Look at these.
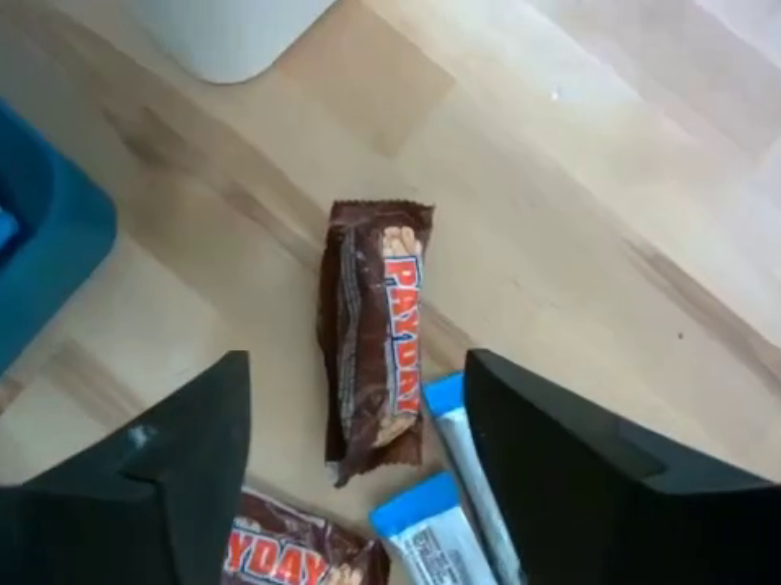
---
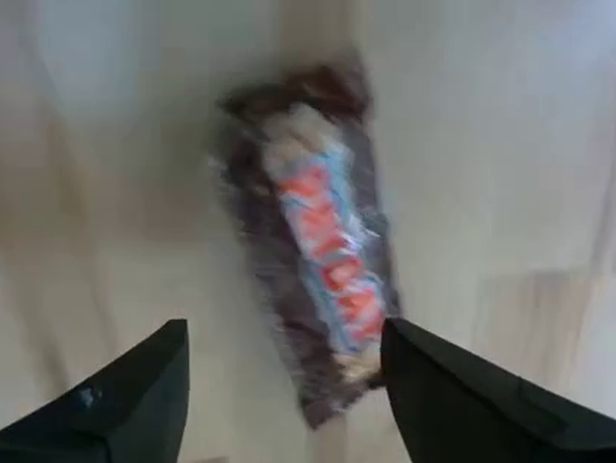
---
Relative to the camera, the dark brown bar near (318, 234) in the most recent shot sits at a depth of 13 cm.
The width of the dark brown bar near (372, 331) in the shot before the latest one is 4 cm.
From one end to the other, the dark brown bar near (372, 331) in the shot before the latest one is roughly 10 cm.
